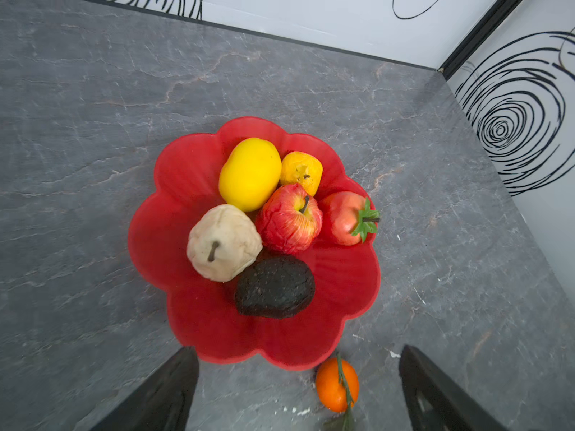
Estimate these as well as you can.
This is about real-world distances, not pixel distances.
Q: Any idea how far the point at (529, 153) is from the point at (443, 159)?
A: Estimated: 8.7 inches.
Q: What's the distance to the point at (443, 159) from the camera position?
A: The camera is 18.3 inches from the point at (443, 159).
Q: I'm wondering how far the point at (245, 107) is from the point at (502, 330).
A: ~19.6 inches
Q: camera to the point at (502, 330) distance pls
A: It's about 13.5 inches away.
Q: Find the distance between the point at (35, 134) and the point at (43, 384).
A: Looks like 9.0 inches.
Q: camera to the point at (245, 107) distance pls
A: The camera is 14.5 inches from the point at (245, 107).
